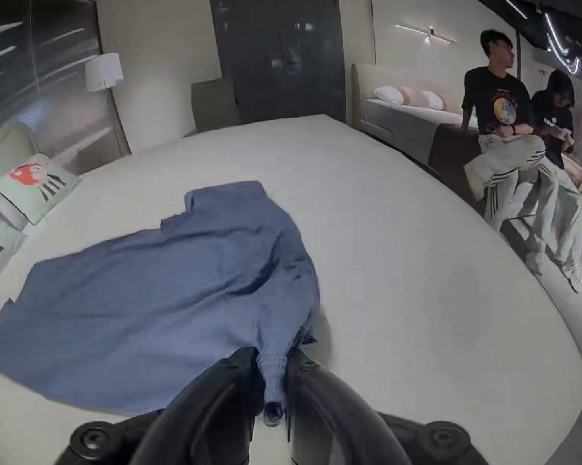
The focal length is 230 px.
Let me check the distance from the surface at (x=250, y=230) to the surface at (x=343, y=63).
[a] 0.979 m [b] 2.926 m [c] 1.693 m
b

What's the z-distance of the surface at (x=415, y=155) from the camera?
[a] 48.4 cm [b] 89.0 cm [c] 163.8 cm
c

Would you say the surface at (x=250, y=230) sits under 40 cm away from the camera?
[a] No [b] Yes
b

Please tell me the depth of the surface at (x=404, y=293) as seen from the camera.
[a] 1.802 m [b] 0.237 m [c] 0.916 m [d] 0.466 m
b

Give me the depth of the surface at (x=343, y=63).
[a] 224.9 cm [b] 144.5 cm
a

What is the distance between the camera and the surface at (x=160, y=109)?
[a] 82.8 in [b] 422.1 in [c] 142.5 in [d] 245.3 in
a

